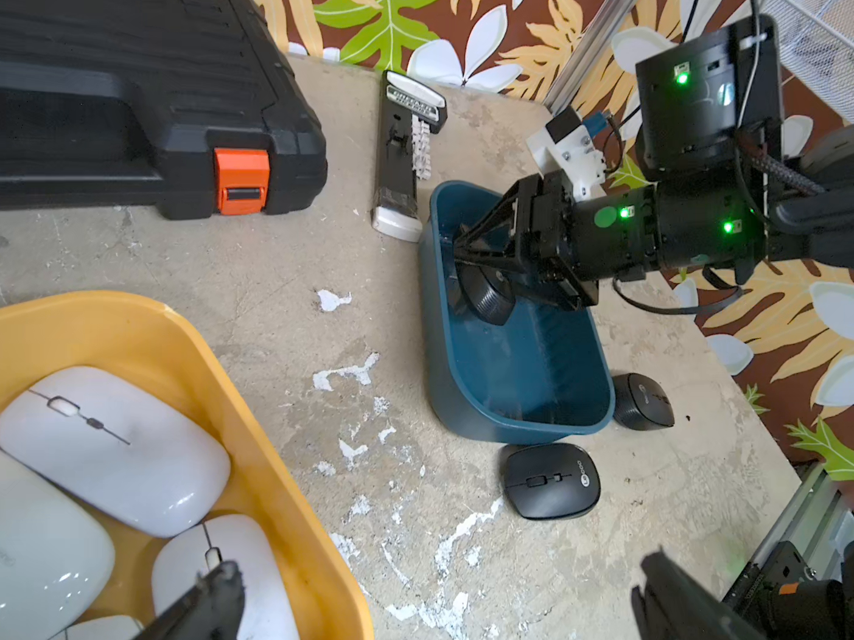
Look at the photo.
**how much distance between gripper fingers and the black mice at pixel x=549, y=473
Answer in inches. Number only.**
10.4

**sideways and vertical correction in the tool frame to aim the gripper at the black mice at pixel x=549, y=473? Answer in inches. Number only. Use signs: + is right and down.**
(3.2, 6.0)

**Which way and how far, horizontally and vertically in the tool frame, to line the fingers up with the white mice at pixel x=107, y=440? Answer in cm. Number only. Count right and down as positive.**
(-18.0, 4.8)

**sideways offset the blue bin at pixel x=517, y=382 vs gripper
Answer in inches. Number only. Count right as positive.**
2.6

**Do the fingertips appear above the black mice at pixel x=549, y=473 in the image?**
No

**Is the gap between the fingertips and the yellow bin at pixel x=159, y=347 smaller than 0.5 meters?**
Yes

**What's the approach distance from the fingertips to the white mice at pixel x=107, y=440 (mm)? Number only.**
109

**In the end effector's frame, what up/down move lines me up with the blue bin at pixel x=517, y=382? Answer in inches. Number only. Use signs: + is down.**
4.8

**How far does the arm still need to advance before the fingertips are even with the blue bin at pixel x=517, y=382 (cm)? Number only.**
28.8

